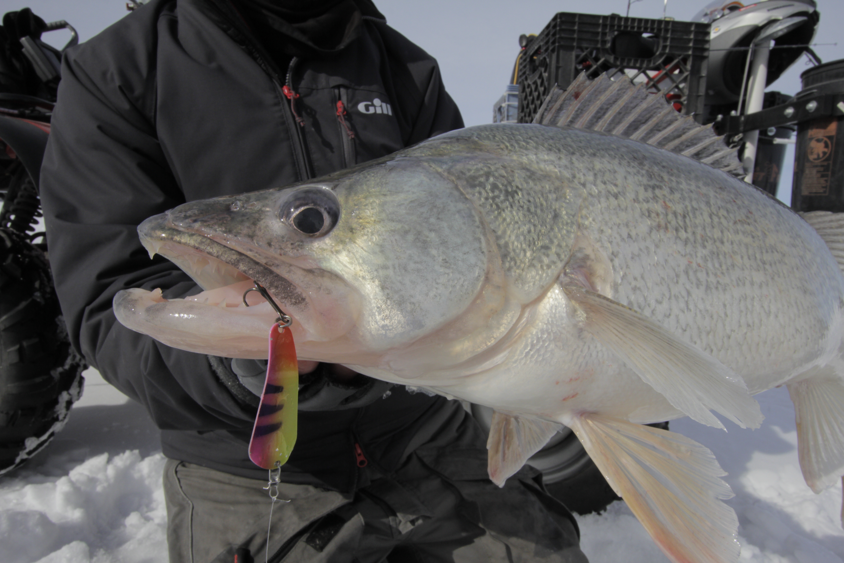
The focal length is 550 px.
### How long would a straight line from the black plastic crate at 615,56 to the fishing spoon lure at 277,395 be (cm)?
Close to 90.2 cm.

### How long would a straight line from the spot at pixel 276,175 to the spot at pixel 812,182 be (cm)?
Close to 94.0 cm.

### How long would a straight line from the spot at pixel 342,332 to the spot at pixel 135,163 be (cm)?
Close to 32.1 cm.

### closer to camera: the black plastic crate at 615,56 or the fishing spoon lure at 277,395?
The fishing spoon lure is nearer.

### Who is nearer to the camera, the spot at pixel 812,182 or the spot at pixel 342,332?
The spot at pixel 342,332 is nearer the lens.

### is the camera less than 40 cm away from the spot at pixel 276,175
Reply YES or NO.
NO.

